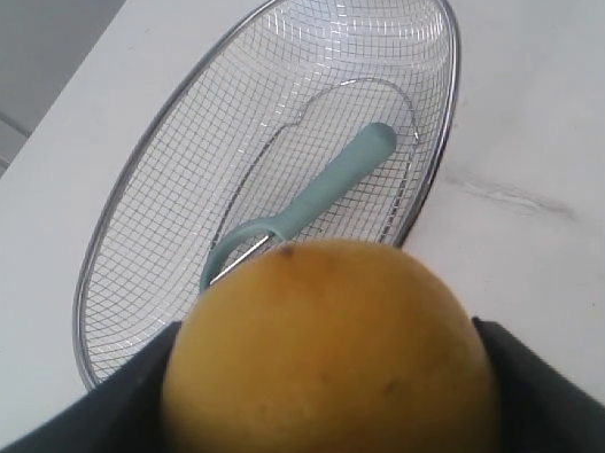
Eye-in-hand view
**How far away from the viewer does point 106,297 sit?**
35.6 centimetres

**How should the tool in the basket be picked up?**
By its handle.

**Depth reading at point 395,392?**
8.3 centimetres

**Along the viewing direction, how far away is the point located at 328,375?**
8.3 centimetres

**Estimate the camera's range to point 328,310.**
8.8 centimetres

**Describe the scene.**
A wire mesh basket sits on a pale, lightly marked surface, with a muted green-handled tool, possibly a peeler, lying inside it. A large, blurry orange-yellow rounded object fills the bottom of the view, close to the camera. Dark, blurred shapes, likely the gripper, show on either side of it.

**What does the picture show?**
A blurry orange-yellow object close to the camera, in front of a wire mesh basket with a green-handled tool in it on a pale surface.

